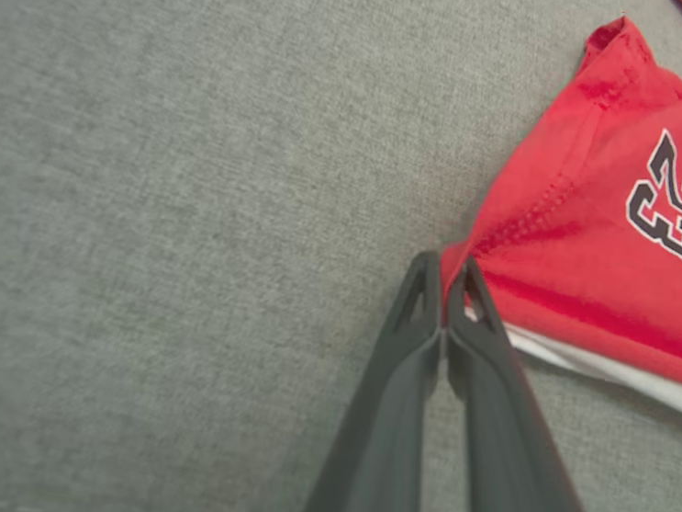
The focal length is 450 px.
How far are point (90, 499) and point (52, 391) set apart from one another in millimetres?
21

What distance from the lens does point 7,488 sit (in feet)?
0.282

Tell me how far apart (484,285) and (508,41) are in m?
0.106

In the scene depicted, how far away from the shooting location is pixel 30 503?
0.281 feet

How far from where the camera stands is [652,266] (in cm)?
12.6

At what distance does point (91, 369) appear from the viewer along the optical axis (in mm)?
95

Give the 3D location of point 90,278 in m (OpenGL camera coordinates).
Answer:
(-0.050, -0.004, -0.100)

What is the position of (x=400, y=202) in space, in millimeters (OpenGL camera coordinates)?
(16, 14, -118)

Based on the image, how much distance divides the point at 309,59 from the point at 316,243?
0.055 metres

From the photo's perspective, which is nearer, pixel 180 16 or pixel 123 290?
pixel 123 290

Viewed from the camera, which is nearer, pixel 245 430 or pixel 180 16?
pixel 245 430

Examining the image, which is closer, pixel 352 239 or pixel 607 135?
pixel 352 239

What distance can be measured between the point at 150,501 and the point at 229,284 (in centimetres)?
4.3

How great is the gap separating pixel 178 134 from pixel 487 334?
0.084 m

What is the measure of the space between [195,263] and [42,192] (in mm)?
33

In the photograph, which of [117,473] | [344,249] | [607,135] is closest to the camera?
[117,473]

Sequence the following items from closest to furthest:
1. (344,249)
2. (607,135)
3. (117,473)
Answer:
1. (117,473)
2. (344,249)
3. (607,135)

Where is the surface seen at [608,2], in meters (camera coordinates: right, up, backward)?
(0.122, 0.118, -0.183)

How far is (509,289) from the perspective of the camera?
0.118 meters

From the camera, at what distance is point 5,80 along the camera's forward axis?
10.9 centimetres

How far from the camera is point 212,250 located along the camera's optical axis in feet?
0.347

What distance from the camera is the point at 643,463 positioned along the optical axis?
0.113m

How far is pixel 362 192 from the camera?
0.381ft
